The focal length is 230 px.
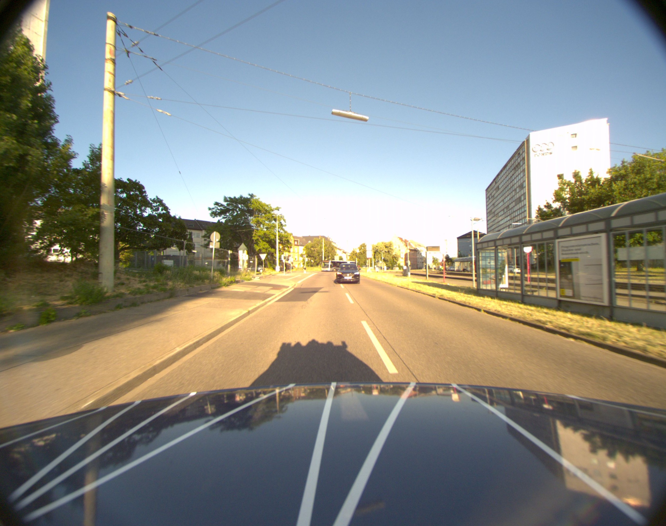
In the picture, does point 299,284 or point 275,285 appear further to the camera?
point 299,284

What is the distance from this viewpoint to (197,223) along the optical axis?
72012 millimetres

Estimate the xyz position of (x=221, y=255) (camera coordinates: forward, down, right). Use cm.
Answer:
(6015, -255, -2897)

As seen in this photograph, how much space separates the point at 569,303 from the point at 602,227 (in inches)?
88.8

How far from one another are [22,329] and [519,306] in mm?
13910

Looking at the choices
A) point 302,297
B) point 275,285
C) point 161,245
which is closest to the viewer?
point 302,297

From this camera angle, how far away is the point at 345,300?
34.0 ft

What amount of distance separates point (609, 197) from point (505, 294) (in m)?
37.4

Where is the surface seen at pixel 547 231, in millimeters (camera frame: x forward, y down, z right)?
(7746, -1118, 7060)

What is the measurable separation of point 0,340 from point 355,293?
1129 centimetres

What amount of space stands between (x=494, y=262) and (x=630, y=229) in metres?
5.94

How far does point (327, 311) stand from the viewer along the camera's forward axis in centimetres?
829

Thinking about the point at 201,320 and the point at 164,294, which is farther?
the point at 164,294

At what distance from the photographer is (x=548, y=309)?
25.0ft

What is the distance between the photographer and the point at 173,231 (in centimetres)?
3177

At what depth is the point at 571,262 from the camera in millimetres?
6780

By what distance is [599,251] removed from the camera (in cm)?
609

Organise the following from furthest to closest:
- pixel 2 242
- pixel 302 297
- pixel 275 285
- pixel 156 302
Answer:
pixel 275 285, pixel 302 297, pixel 156 302, pixel 2 242

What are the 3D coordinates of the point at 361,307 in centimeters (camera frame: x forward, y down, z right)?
(884, 156, 101)

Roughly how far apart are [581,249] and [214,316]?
10742mm

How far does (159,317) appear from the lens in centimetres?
674

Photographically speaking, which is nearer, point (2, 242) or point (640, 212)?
point (640, 212)

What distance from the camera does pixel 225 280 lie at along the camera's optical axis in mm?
14236
